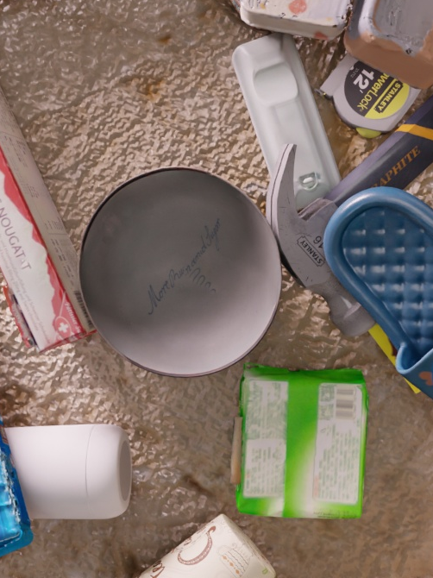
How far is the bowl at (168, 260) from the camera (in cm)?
58.8
